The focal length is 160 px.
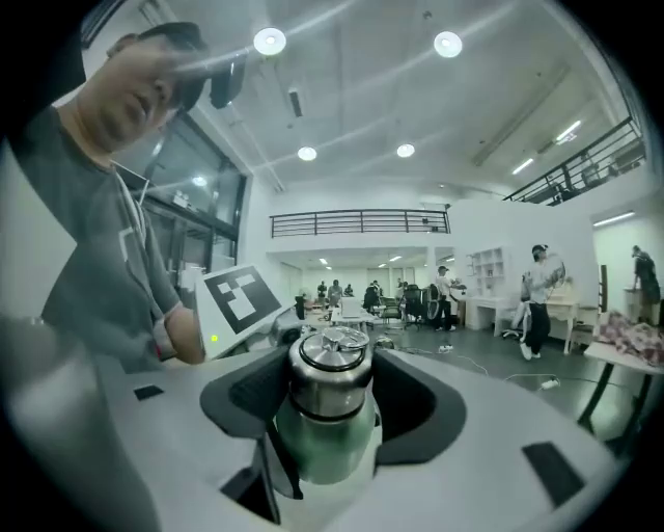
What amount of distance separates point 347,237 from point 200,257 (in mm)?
4174

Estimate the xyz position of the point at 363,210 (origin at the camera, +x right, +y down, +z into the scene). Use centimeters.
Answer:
(111.9, -213.6, 520.1)

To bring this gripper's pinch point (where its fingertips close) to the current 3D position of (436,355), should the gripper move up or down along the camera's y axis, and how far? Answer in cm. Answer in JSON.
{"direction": "down", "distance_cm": 138.8}

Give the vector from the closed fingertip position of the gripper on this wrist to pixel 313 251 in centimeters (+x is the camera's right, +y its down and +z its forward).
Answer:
(-60.2, -73.4, 524.9)

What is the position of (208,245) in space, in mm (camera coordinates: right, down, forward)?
(-2974, -629, 3193)

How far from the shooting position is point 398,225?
512.1 cm

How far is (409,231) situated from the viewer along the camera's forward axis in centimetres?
507.8

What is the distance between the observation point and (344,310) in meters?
2.292

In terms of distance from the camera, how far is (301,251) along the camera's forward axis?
17.303 feet

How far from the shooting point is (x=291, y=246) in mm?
5186

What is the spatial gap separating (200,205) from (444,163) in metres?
8.320

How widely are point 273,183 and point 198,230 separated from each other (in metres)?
3.162

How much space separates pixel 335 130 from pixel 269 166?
2288 mm

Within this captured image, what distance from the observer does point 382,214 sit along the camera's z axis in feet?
17.038

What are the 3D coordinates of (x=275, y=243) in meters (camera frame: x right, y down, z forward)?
(-1.947, -0.976, 5.237)

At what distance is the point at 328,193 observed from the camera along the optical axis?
5395 mm

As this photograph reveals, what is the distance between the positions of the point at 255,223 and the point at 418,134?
20.010 feet

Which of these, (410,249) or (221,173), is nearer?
(221,173)

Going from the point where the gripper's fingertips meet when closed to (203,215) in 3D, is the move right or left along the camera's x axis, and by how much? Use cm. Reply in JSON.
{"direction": "left", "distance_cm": 295.7}

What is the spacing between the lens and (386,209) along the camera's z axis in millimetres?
5154

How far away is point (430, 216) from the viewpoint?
198.51 inches

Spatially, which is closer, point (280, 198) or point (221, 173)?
point (221, 173)

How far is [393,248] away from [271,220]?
4.430m

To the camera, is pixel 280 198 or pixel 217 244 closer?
pixel 217 244

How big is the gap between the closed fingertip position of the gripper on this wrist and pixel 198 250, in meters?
4.264
